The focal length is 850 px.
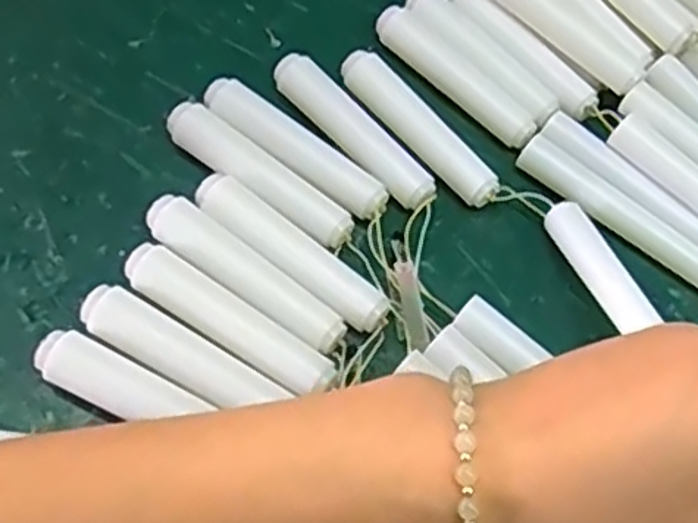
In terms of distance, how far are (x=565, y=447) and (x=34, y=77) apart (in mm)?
289

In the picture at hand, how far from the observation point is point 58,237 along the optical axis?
0.348 metres

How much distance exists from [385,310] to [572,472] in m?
0.125

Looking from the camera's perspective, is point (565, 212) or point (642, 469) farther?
point (565, 212)

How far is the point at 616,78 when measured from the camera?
36.9 cm

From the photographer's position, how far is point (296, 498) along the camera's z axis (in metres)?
0.220

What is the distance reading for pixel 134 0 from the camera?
40.3 centimetres

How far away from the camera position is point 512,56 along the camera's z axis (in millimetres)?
384

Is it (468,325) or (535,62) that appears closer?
(468,325)

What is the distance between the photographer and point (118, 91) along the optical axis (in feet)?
1.273

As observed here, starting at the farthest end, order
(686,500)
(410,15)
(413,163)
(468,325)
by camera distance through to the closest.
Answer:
(410,15), (413,163), (468,325), (686,500)

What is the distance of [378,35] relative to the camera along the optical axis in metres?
0.392

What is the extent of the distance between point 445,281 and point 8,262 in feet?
0.568

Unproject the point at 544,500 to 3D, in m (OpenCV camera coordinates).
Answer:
(0.050, 0.061, 0.216)

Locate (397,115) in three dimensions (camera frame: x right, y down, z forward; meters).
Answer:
(0.021, -0.063, 0.367)

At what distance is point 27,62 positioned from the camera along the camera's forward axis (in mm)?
388

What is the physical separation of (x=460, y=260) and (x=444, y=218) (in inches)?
0.79

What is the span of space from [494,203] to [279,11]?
14.2 centimetres

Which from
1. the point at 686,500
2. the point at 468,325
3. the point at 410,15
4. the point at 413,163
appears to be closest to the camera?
the point at 686,500

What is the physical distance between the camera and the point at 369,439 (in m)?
0.227

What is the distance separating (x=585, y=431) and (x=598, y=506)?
0.063 ft

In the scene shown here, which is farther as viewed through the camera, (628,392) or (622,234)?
(622,234)

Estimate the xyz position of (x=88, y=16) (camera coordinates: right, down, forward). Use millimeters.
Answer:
(-120, -113, 400)
